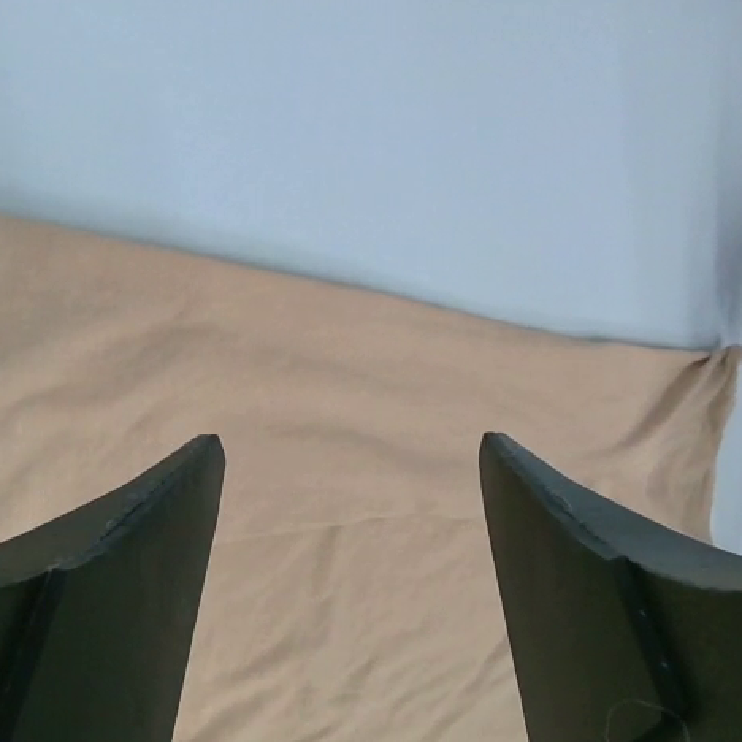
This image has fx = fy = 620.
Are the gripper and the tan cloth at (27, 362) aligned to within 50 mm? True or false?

False.

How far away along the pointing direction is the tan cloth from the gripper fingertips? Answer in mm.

55 mm.

